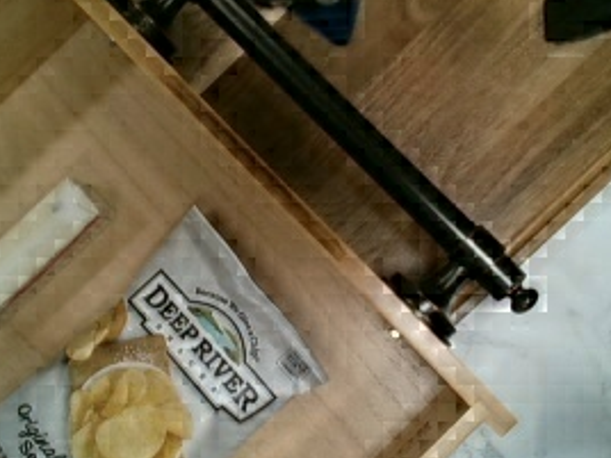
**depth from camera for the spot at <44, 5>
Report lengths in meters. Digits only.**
0.422

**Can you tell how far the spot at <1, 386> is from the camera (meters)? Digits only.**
0.446

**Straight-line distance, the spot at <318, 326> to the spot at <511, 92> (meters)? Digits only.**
0.192

